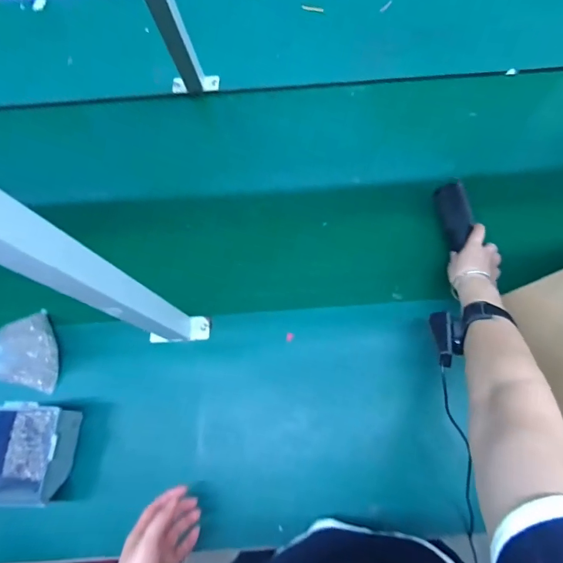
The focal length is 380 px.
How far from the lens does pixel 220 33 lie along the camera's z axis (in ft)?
2.82

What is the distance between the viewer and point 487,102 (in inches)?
31.70

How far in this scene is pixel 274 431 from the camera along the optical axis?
600mm

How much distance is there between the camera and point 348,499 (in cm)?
54.3

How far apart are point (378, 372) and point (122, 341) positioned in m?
0.43

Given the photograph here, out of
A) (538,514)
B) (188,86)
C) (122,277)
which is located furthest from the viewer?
(188,86)

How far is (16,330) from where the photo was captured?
2.167 ft

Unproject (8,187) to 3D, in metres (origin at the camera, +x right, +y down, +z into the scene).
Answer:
(-0.622, -0.216, 0.963)

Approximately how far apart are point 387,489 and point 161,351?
422mm

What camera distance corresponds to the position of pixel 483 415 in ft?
1.10

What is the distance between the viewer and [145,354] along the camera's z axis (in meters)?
0.68

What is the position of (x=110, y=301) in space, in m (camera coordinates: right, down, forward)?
(-0.197, 0.024, 0.476)

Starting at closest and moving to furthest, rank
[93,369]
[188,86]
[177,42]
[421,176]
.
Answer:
[93,369] < [177,42] < [188,86] < [421,176]

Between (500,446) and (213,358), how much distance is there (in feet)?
1.55

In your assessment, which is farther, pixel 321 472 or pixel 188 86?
pixel 188 86

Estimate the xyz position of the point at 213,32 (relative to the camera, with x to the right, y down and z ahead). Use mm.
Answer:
(-144, -543, 853)

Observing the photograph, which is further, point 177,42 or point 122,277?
point 177,42

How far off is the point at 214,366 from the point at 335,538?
313 millimetres

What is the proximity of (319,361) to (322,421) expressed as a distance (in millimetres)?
90

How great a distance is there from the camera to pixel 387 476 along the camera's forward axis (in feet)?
1.81

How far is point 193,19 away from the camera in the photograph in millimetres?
834

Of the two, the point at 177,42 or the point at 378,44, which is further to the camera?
the point at 378,44

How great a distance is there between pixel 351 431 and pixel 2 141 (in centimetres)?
97.9
